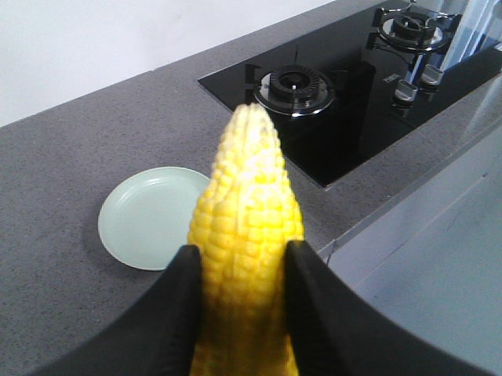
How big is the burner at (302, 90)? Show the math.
Actual size: about 17.2 cm
Edge pixels: (253, 90), (332, 90)
Size in pixels = 332 - 253 = 79 px
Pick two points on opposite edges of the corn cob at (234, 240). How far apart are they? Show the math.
Actual size: about 3.1 cm
Edge pixels: (188, 240), (289, 240)
Size in pixels = 289 - 188 = 101 px
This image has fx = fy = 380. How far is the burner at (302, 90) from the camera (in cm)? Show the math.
Distance = focal length * actual size / size in pixels = 380 * 17.2 / 79 = 82.7 cm
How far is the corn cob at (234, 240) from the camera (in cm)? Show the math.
Distance = focal length * actual size / size in pixels = 380 * 3.1 / 101 = 11.7 cm
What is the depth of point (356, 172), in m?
0.70
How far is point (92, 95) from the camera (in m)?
0.85
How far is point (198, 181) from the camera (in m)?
0.66
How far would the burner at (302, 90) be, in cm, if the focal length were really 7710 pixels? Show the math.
Distance = focal length * actual size / size in pixels = 7710 * 17.2 / 79 = 1678.6 cm
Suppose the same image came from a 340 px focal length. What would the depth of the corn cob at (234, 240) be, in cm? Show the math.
Distance = focal length * actual size / size in pixels = 340 * 3.1 / 101 = 10.4 cm
